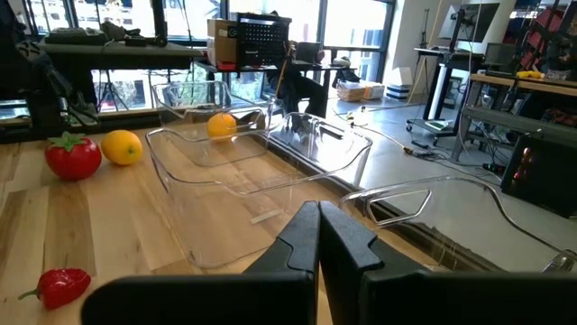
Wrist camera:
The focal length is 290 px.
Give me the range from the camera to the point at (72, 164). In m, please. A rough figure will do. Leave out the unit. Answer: 0.42
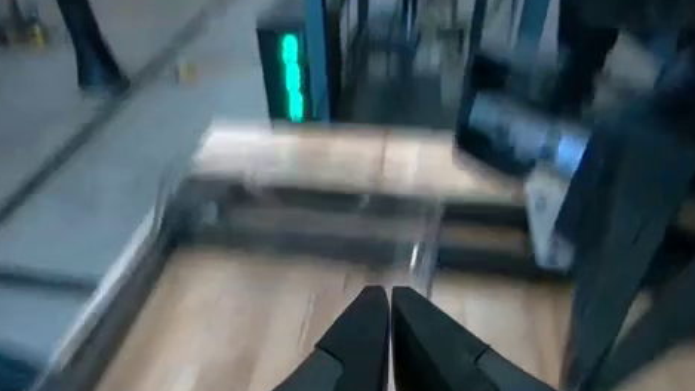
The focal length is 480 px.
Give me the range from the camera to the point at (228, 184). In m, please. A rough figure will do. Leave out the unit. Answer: 0.41
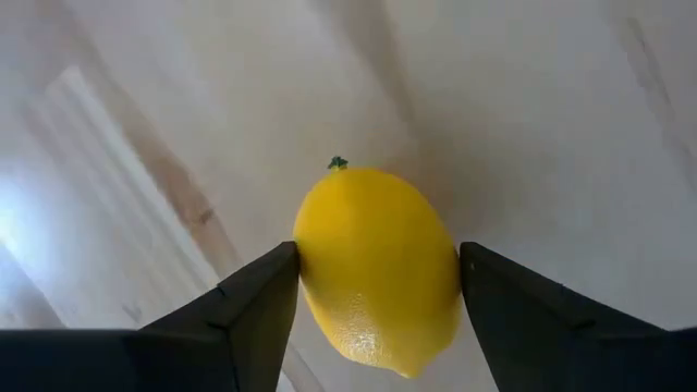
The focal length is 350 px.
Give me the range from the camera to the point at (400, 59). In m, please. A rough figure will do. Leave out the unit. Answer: 0.12
